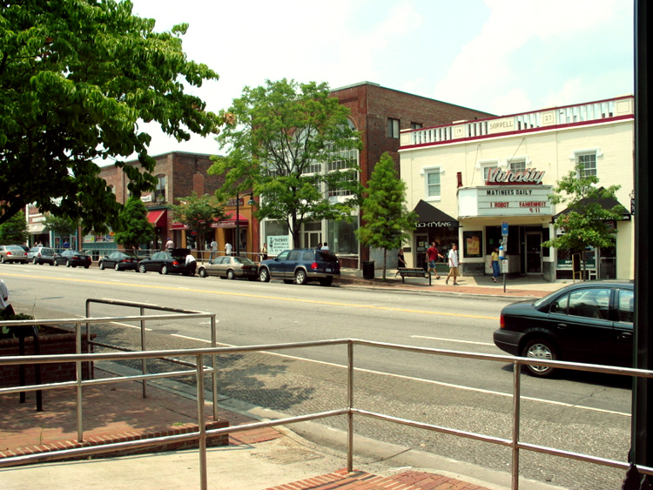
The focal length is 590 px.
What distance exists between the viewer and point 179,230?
173 feet

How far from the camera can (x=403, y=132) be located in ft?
111

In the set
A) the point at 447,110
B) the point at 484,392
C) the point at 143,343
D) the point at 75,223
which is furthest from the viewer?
the point at 447,110

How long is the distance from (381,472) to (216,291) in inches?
716

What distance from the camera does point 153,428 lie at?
20.5 feet

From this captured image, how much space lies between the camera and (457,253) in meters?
30.7

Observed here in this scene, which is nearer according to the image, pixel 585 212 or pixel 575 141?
pixel 585 212

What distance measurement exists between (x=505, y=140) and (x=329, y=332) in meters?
20.0

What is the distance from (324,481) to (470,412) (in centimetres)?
137

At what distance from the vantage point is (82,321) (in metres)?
7.00

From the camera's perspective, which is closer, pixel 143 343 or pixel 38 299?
pixel 143 343

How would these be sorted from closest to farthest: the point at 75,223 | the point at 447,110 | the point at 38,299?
1. the point at 75,223
2. the point at 38,299
3. the point at 447,110

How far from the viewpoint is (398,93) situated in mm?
39938

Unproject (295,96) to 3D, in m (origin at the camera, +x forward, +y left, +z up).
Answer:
(31.19, 1.65, 7.92)

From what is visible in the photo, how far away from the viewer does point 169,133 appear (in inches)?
396

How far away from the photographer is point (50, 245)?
70250mm

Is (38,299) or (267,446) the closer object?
(267,446)

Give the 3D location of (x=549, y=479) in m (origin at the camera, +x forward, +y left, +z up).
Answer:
(5.13, -1.96, -2.06)

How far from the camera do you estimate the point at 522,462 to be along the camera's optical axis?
18.2ft

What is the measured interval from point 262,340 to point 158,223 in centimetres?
4352

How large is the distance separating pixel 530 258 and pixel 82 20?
27024 millimetres

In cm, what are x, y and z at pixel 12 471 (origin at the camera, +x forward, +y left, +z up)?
(474, 254, -183)

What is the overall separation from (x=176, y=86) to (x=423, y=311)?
34.1 ft
